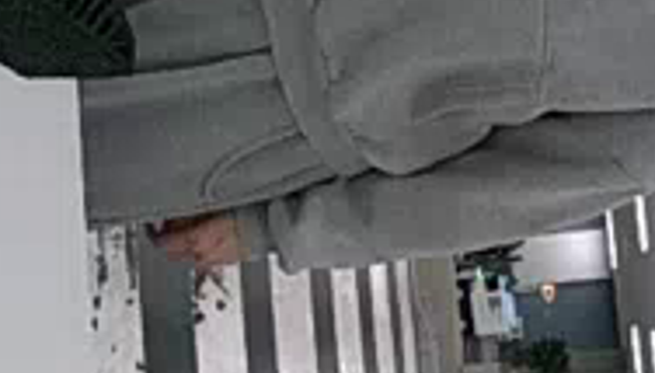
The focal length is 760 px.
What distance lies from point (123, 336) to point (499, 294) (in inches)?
287.52

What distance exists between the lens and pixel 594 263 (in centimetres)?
1248.2

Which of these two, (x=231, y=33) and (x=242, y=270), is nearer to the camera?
(x=231, y=33)

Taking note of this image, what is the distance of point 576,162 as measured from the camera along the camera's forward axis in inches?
27.49

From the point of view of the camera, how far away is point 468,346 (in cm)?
909.1

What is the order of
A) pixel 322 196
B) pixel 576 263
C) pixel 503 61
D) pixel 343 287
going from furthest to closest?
pixel 576 263
pixel 343 287
pixel 322 196
pixel 503 61

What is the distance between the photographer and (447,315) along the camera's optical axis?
701.9 centimetres

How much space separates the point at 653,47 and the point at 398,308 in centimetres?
515.0

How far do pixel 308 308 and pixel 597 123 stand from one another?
9.818 ft

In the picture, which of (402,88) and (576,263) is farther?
(576,263)

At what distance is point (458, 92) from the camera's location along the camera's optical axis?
0.670 meters

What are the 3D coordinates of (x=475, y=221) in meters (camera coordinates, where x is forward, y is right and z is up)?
(0.746, 0.148, -0.035)

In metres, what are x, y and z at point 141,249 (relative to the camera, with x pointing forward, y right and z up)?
(2.203, -0.519, -0.182)

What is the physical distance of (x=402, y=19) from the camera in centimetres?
66.1

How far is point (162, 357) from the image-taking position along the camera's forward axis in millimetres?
2220

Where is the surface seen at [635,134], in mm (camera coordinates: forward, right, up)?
(675, 282, 49)

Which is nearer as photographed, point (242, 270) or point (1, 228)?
point (1, 228)

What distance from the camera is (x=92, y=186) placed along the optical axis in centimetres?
79.6

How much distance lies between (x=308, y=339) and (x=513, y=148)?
2.911 m

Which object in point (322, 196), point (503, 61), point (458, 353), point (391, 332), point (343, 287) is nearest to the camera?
point (503, 61)

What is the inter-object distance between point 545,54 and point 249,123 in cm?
27.7

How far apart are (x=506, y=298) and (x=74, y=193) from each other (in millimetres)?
8637

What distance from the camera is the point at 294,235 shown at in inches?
32.01
